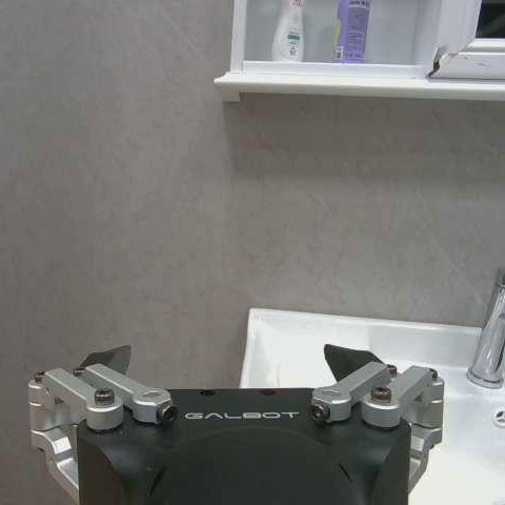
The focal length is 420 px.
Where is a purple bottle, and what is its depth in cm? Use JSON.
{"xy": [348, 18], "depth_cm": 59.0}
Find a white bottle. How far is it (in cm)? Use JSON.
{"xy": [287, 42], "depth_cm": 60.4}
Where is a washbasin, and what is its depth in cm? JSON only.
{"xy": [486, 462], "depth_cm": 61.8}
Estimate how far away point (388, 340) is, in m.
0.721
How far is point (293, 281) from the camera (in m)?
0.750
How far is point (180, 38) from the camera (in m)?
0.689
